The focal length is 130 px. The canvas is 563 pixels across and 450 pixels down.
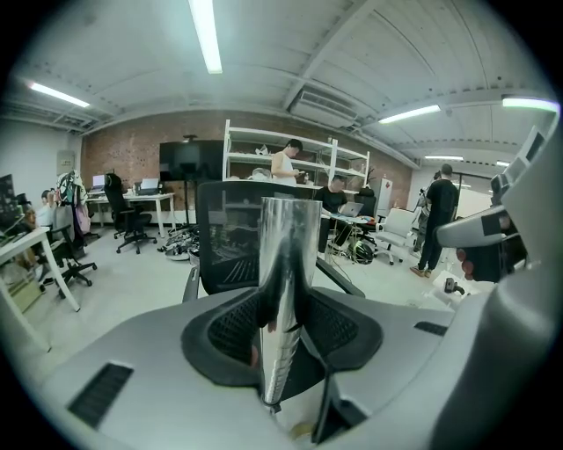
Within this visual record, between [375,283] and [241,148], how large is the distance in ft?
11.227

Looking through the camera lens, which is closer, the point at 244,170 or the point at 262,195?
the point at 262,195

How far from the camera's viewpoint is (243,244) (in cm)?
56.8

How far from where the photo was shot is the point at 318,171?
322.0cm

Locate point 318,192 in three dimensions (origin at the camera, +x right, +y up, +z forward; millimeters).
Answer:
(646, 538, 2206)

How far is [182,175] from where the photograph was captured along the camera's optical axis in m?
2.109

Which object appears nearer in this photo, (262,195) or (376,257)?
(262,195)

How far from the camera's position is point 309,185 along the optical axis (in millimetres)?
2612

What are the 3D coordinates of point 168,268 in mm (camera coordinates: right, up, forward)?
(-1423, -572, 1352)

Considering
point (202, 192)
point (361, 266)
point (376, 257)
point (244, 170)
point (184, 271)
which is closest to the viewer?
point (202, 192)

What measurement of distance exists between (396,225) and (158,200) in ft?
14.467

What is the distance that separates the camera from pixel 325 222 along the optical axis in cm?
201.9

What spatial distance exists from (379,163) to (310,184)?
3.269 m

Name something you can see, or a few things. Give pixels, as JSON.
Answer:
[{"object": "wand", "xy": [287, 281]}]

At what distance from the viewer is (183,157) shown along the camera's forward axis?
2011 mm

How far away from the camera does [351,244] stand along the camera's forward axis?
209.9cm

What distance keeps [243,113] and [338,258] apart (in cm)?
354.1

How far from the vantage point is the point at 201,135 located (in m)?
2.330
